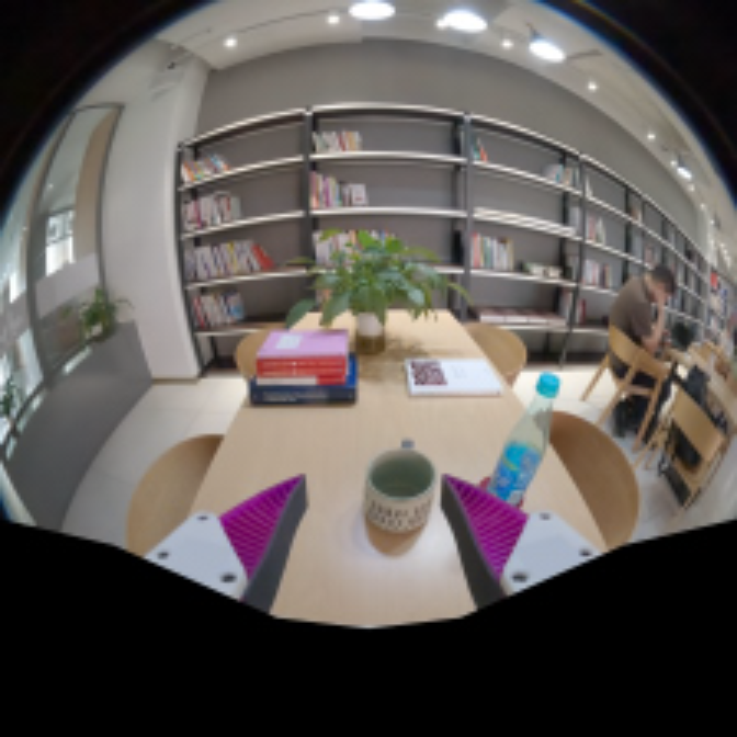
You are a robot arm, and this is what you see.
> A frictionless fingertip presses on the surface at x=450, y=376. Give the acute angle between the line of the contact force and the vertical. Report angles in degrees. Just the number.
1
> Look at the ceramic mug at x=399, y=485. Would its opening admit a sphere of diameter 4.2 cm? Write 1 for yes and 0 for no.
1
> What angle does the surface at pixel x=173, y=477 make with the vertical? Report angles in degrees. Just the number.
21
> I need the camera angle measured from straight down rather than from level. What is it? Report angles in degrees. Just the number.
61
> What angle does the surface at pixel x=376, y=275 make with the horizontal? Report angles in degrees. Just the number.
32
